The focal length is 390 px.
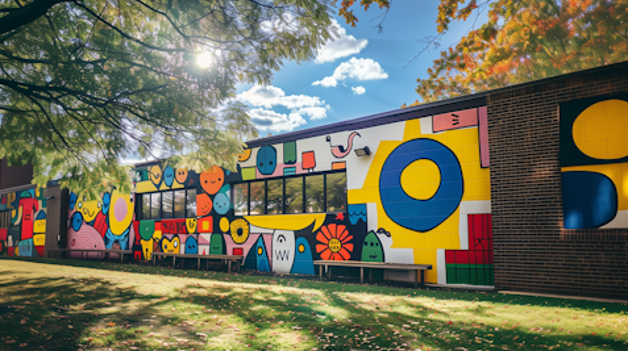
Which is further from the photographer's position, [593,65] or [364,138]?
[593,65]

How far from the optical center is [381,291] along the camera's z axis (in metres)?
9.49

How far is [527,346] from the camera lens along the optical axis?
503 centimetres

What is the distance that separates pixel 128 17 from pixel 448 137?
819 cm

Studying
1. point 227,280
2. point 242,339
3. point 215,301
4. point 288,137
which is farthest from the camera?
point 288,137

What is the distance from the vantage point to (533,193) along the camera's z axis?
9.36 m

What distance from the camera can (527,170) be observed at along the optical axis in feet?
31.2

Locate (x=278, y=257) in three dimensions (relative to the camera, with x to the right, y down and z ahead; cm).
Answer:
(-127, 286, 1335)

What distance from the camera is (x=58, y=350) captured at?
4079 millimetres

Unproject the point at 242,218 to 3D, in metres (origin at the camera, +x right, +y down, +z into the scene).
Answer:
(-2.71, 1.65, 14.36)

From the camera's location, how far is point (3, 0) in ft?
26.2

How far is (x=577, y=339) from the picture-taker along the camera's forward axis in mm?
5333

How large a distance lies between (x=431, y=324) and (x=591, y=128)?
5.99m

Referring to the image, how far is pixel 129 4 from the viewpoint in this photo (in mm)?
7578

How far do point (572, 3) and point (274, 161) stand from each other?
15.8 m

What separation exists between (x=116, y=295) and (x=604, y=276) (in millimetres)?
10060

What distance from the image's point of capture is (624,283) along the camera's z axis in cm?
833

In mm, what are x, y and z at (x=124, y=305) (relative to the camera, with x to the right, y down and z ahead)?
(-3459, 2375, 6645)

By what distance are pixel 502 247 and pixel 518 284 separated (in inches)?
34.5

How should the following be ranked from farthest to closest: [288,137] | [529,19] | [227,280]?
[529,19] → [288,137] → [227,280]

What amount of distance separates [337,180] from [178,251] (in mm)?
7905

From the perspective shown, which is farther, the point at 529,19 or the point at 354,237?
the point at 529,19
